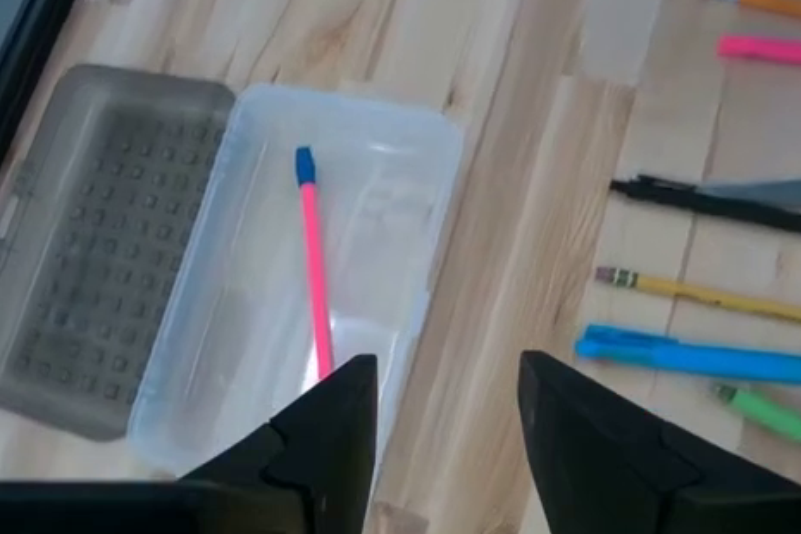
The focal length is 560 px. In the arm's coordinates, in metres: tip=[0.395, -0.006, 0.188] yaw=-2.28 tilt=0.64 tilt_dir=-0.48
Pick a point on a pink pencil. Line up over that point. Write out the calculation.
Pink pencil: at (305, 166)
Where the gripper would land: (481, 419)
Error right in the picture ≈ -0.097 m
Error up in the picture ≈ 0.145 m
Picture right, in the arm's axes = (cos(yaw), sin(yaw)) = (cos(-2.28), sin(-2.28)) = (-0.651, -0.759)
Picture up, in the arm's axes = (-sin(yaw), cos(yaw)) = (0.759, -0.651)
Move = error right × picture right + error up × picture up = -0.097 × (-0.651, -0.759) + 0.145 × (0.759, -0.651) = (0.173, -0.021) m
Target = tip + move = (0.395, -0.006) + (0.173, -0.021) = (0.568, -0.027) m
Length of the move = √(0.173² + (-0.021)²) = 0.174 m
Lined up to begin with (within 0.02 m)? 0.174 ≥ 0.02, so no
